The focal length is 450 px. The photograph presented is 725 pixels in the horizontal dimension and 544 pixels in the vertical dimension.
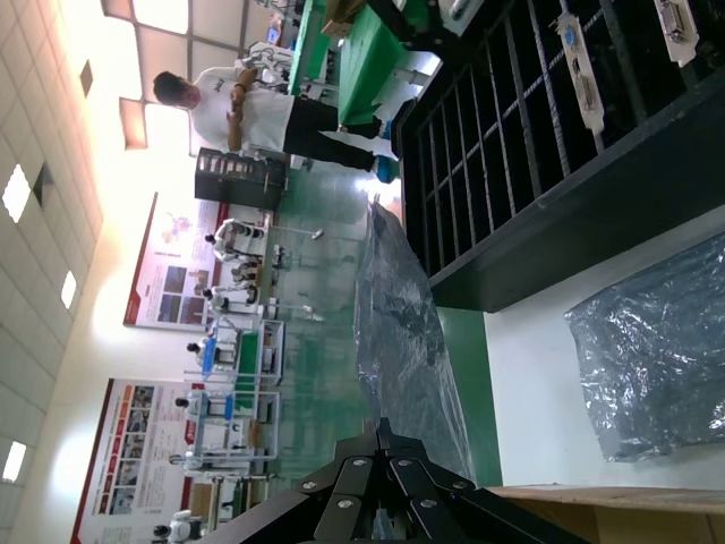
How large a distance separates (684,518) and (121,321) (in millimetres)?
7536

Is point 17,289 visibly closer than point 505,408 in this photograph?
No

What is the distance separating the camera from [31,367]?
564.7 cm

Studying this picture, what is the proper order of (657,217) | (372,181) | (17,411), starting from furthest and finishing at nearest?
(17,411)
(372,181)
(657,217)

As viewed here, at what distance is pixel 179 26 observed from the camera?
646.6 cm

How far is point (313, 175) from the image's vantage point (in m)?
6.12

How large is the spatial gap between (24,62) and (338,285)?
13.548 feet

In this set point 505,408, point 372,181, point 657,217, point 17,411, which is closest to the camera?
point 657,217

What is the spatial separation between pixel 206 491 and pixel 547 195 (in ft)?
22.06

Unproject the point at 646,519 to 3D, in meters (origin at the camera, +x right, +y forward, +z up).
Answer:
(0.266, 0.407, -0.231)

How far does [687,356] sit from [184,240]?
767.7 centimetres

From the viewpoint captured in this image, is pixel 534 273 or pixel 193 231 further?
pixel 193 231

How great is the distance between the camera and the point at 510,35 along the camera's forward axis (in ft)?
1.71

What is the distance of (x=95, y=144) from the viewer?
674.5 cm

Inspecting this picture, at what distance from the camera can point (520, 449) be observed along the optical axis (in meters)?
0.58

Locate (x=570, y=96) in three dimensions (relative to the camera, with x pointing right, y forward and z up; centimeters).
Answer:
(21.8, 45.6, 17.9)

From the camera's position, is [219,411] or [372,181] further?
[219,411]

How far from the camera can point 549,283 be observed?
565 millimetres

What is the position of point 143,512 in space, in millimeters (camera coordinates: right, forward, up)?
(-3010, 6123, -3383)

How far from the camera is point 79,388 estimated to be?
6407 mm

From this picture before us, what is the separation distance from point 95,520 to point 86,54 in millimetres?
6367

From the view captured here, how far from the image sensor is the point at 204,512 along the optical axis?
230.95 inches

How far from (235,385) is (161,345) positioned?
144.5 centimetres
